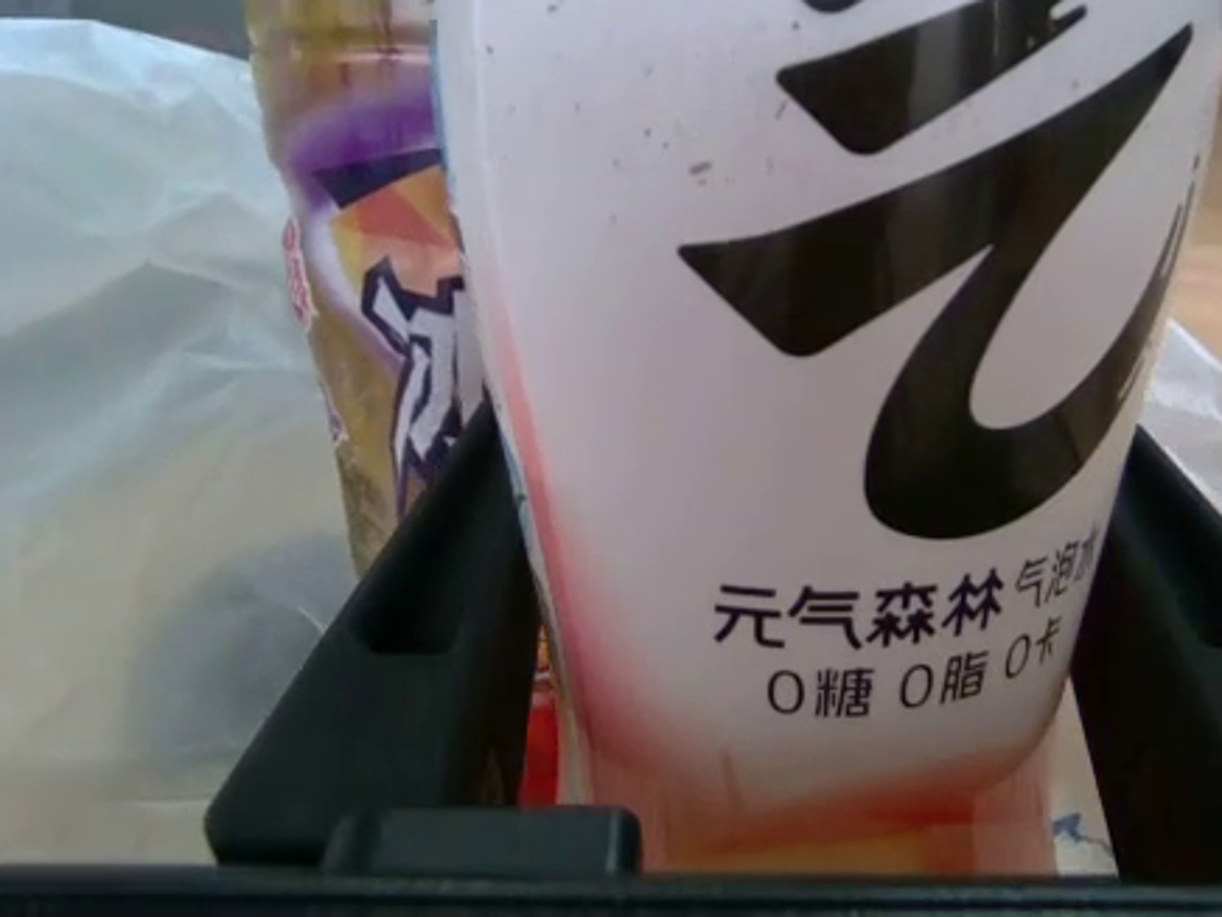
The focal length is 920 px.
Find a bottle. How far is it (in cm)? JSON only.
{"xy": [831, 121], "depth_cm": 5.9}
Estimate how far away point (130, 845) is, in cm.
18.8
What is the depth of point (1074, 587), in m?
0.088
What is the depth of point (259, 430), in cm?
22.5
